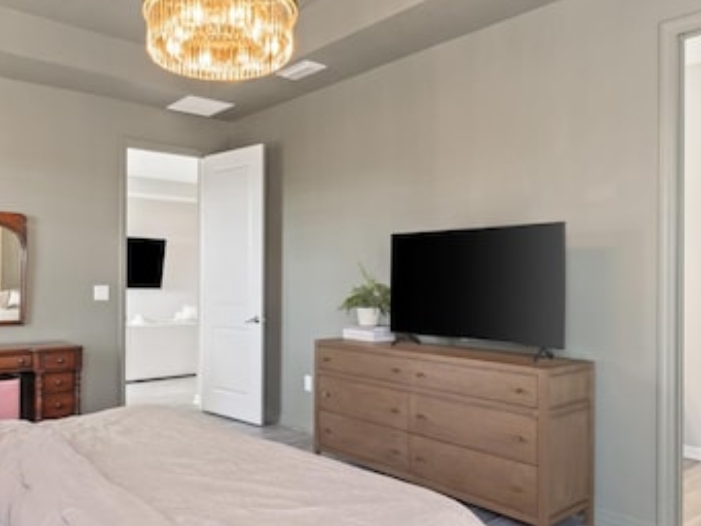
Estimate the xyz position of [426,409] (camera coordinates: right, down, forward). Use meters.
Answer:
(0.41, 0.83, 3.56)

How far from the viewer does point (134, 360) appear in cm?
740

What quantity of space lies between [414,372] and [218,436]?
5.01ft

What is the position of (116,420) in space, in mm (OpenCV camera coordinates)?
(-1015, 679, 2556)

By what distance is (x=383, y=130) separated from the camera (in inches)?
181

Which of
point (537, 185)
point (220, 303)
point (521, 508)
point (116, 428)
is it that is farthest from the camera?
point (220, 303)

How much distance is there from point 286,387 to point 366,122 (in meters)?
2.29

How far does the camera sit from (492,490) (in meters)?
3.23

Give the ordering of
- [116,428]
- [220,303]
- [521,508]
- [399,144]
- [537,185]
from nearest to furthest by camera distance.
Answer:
[116,428] → [521,508] → [537,185] → [399,144] → [220,303]

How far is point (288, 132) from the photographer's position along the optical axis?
5.35 m

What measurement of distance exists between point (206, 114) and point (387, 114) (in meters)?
1.83

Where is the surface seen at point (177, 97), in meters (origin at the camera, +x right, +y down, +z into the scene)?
(-1.43, -1.35, 5.01)

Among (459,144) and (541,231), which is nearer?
(541,231)

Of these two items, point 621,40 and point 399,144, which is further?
point 399,144

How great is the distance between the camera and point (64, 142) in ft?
15.5

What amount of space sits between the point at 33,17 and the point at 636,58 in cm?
371

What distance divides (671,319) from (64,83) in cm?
429

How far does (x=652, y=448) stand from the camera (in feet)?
10.7

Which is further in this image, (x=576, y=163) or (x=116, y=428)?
(x=576, y=163)

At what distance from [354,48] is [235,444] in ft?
9.44

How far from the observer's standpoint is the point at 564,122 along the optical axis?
11.9 feet

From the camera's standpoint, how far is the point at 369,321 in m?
4.24

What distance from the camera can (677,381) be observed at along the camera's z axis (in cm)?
322
